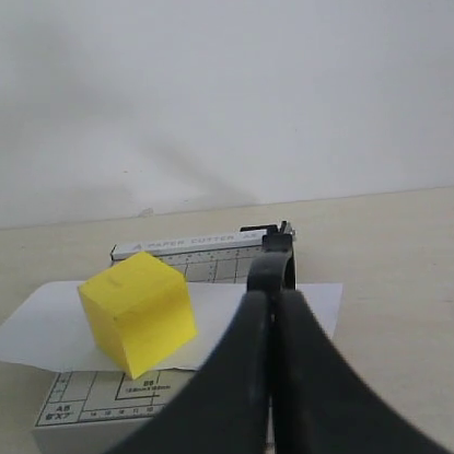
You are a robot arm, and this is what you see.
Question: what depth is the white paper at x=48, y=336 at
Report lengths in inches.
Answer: Around 18.7 inches

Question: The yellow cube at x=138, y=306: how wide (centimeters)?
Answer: Around 8.8 centimeters

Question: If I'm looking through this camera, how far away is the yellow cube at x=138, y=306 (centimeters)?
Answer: Around 40.3 centimeters

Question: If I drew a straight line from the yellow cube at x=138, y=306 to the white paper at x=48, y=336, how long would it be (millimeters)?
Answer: Around 126 millimeters

